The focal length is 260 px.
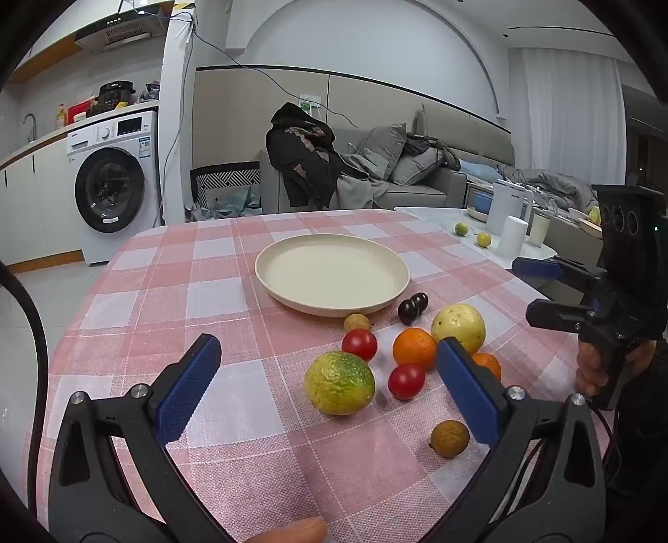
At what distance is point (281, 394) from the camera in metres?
0.211

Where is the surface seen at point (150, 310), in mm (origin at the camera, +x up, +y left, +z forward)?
(-65, 242, 287)

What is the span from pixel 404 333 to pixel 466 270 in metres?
0.296

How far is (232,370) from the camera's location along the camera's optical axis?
0.228m

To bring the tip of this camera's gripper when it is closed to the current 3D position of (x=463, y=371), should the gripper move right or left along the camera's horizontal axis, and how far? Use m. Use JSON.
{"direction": "right", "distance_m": 0.050}

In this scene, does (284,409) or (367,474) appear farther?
(284,409)

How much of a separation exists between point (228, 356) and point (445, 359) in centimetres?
22.1

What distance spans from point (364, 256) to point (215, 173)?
2066 millimetres

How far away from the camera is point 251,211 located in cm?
211.7

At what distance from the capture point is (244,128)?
194.3 cm

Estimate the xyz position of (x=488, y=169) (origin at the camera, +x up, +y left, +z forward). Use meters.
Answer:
(1.077, -1.847, 2.367)

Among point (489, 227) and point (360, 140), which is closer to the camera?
point (489, 227)

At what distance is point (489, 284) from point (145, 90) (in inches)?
82.67

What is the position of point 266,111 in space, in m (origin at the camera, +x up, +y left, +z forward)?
(1.338, 0.535, 1.927)

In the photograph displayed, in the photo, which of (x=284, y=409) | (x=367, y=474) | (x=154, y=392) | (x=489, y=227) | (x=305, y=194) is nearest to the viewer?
(x=154, y=392)

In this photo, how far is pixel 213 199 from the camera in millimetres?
2127

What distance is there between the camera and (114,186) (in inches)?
47.87

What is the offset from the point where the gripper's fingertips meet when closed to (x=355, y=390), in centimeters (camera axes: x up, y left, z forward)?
(-5.8, -2.1, 4.1)

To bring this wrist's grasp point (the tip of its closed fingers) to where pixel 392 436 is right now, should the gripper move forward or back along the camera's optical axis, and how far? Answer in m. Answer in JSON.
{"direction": "forward", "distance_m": 0.043}

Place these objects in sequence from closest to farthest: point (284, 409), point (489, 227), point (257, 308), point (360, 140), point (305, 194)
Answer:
point (284, 409)
point (257, 308)
point (489, 227)
point (305, 194)
point (360, 140)

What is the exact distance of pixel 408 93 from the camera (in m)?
2.241

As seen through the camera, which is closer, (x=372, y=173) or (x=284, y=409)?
(x=284, y=409)

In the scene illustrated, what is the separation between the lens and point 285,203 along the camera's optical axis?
156.7cm

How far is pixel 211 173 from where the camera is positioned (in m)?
2.023

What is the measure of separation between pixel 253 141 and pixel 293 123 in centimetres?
76.5

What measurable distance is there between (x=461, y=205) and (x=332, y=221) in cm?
180.9

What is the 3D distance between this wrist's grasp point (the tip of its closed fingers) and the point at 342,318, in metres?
0.190
